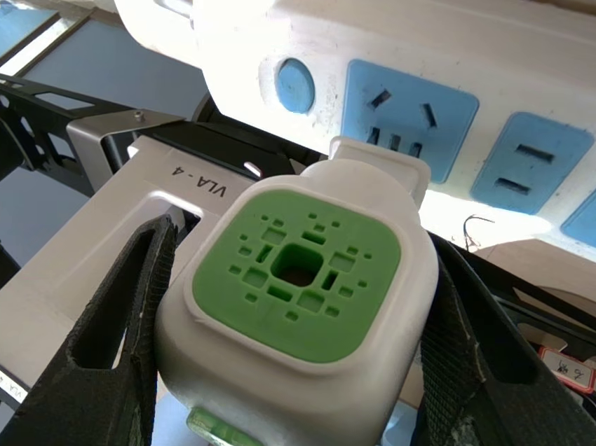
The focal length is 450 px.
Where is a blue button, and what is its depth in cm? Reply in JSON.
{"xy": [293, 78], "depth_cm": 14.6}
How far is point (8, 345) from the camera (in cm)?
34.9
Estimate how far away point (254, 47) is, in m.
0.15
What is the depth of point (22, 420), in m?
0.07
